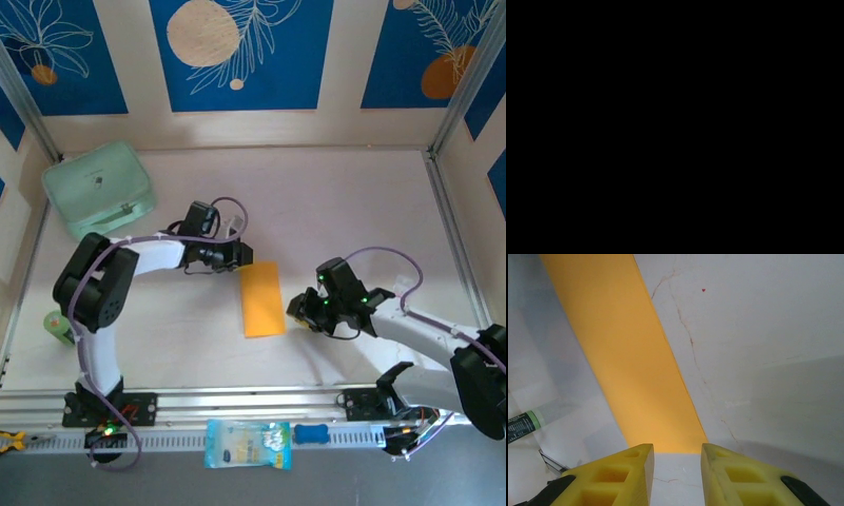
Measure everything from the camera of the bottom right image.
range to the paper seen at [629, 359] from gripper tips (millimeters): 82
